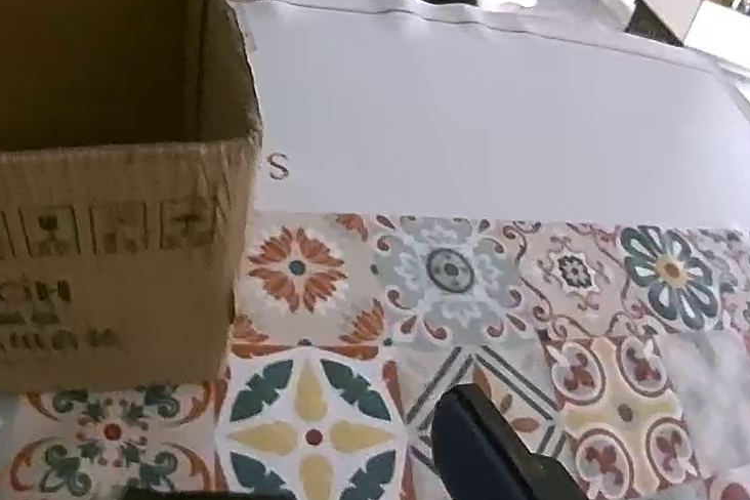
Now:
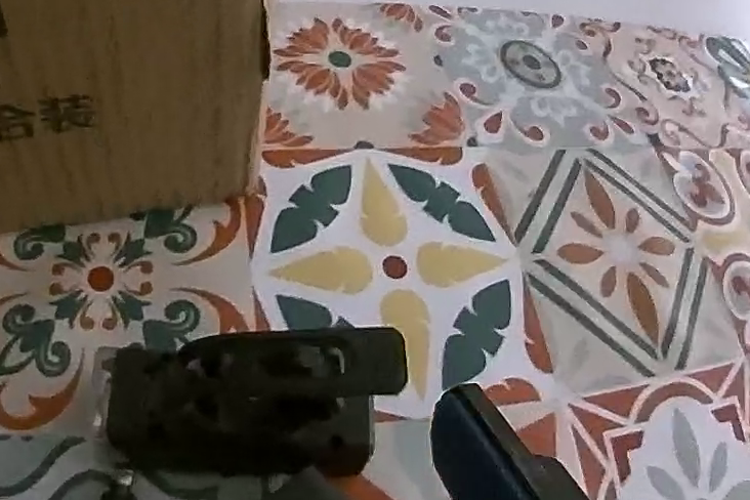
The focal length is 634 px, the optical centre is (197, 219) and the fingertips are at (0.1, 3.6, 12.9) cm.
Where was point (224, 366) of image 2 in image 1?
out of view
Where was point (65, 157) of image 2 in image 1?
[95, 356]
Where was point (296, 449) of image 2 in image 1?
out of view
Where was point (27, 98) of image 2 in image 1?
[77, 329]
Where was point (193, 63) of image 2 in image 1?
[184, 319]
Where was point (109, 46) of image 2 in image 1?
[132, 310]
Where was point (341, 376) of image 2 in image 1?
out of view
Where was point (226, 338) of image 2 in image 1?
[191, 492]
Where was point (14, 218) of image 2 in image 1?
[54, 383]
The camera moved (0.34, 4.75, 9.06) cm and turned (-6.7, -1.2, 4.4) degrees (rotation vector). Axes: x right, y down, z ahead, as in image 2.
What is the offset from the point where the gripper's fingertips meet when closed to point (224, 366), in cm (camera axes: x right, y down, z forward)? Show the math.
In image 1: out of view, so can't triangulate
Depth by eye ≈ 13.5 cm
Right of the camera = (x - centre x) · depth / focal length = (224 - 197) · 13.5 / 634 = 0.6 cm
Down from the camera = (y - centre y) · depth / focal length = (366 - 219) · 13.5 / 634 = 3.1 cm
From the fingertips = (right, down, depth) - fingertips = (0.6, 3.1, 13.5) - (0.1, 3.6, 12.9) = (0.5, -0.5, 0.6) cm
Between the fingers? maybe
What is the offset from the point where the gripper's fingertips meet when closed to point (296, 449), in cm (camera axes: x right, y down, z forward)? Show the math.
In image 1: out of view, so can't triangulate
Depth by eye ≈ 13.9 cm
Right of the camera ≈ 2.3 cm
Down from the camera ≈ 5.3 cm
From the fingertips = (right, down, depth) - fingertips = (2.3, 5.3, 13.9) - (0.1, 3.6, 12.9) = (2.2, 1.7, 1.0) cm
Between the fingers? no
